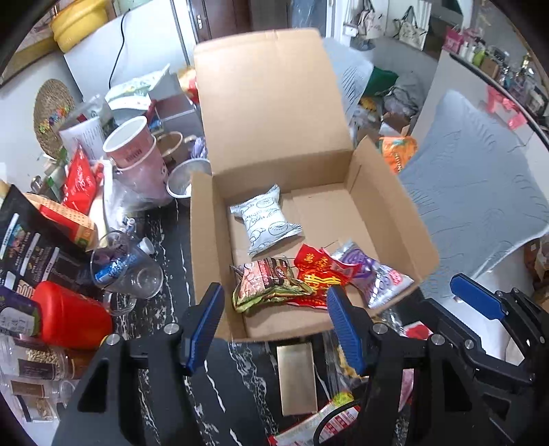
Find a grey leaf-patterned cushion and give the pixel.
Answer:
(480, 191)

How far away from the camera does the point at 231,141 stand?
0.288 meters

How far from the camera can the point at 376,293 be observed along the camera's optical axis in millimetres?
228

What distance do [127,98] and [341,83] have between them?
53.5 centimetres

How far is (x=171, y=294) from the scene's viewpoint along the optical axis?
0.306 m

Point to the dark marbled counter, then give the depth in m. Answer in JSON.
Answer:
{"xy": [161, 240], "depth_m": 0.353}

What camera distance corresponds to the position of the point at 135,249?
300 mm

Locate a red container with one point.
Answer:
[70, 314]

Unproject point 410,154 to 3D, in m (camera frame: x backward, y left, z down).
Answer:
(-1.093, -0.890, -0.505)

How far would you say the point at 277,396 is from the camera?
0.229m

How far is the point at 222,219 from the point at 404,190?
0.259 meters

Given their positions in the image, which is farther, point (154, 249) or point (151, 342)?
point (154, 249)

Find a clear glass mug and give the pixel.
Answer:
(128, 270)

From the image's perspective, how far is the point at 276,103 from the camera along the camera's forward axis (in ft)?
0.915

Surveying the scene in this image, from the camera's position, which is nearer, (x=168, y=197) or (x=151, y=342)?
(x=151, y=342)

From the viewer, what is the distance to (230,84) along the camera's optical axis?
264mm

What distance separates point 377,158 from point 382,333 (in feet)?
0.863

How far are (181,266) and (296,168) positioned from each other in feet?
0.819

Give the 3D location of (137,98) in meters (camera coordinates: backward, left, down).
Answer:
(-0.375, 0.348, -0.342)

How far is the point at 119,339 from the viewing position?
0.199ft

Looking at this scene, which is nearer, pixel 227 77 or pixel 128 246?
pixel 227 77
